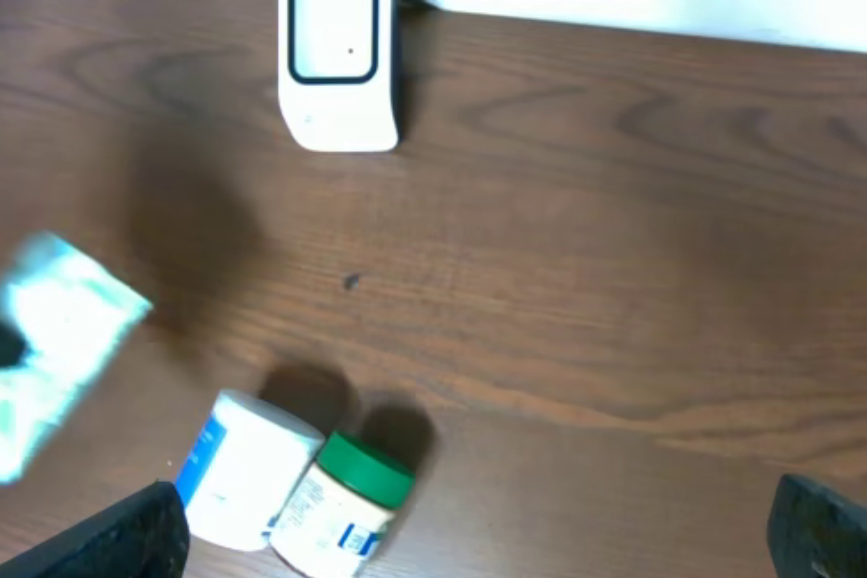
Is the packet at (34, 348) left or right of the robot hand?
left
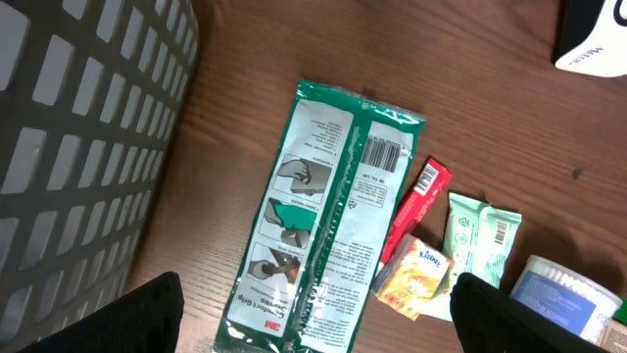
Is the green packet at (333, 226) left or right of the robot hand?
right
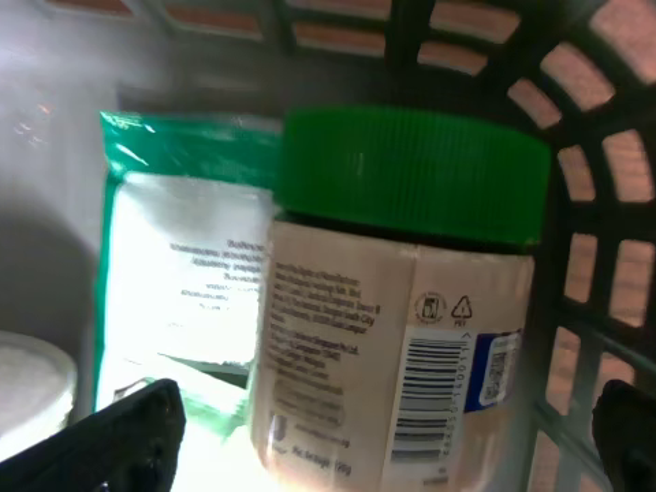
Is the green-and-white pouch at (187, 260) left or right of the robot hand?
left
